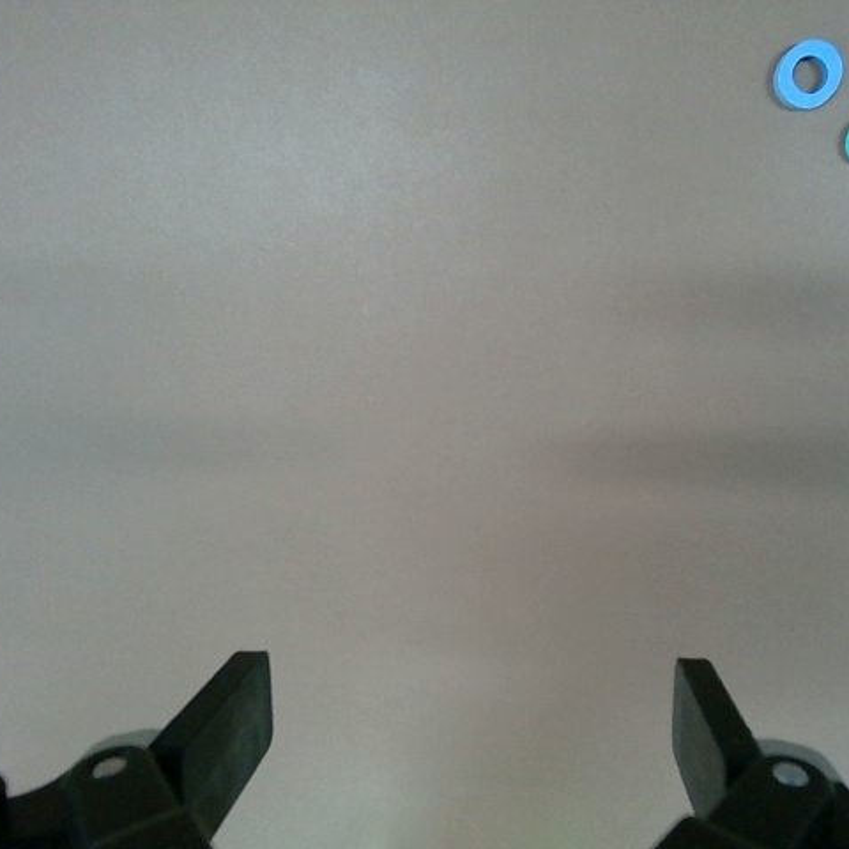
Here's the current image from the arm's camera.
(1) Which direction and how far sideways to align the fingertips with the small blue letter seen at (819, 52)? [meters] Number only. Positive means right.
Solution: 0.169
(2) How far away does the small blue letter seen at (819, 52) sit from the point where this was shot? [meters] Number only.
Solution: 0.358
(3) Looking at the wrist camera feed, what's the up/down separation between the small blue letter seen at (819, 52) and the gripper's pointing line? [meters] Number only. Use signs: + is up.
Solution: 0.244
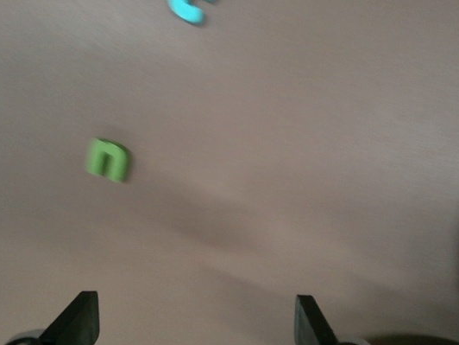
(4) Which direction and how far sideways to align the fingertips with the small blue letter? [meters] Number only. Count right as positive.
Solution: -0.011
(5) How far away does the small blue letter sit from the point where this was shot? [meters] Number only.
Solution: 0.193
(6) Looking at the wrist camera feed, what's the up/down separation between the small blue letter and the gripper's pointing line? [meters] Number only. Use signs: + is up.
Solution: 0.161
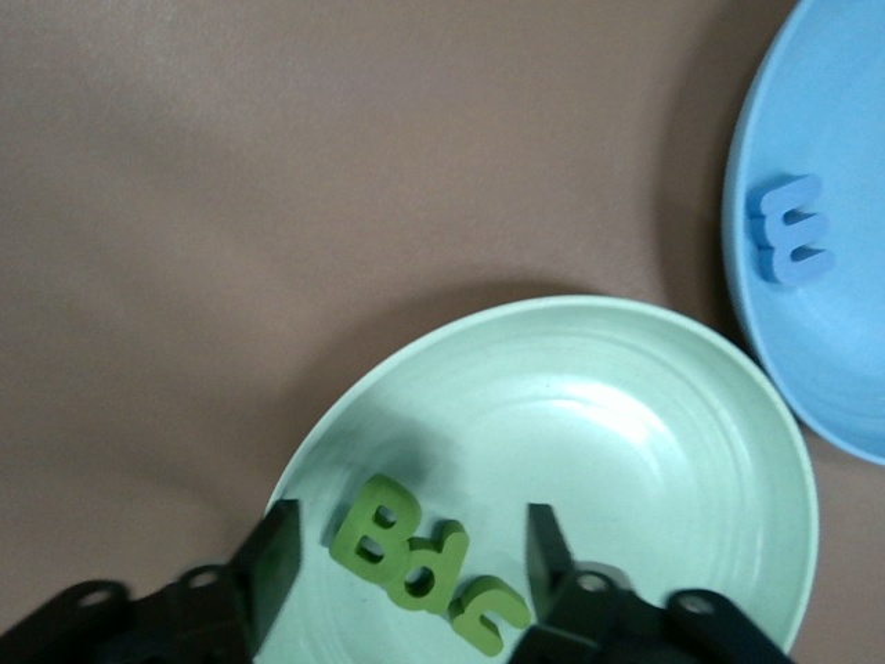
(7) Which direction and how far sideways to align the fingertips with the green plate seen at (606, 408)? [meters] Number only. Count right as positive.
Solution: 0.067
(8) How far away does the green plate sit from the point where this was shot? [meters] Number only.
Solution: 0.190
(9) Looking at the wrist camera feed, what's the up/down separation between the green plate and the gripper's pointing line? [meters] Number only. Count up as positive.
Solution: 0.035
